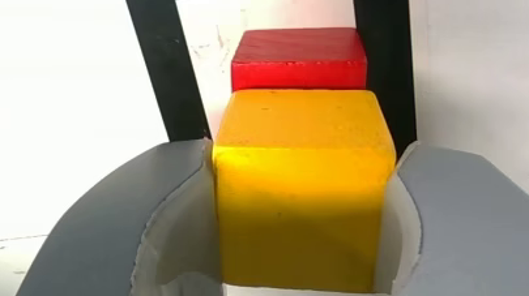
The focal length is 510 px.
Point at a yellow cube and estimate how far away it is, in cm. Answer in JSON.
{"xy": [304, 158], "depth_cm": 10.9}
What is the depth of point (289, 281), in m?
0.121
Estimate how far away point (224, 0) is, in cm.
18.2
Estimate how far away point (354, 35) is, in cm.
17.1
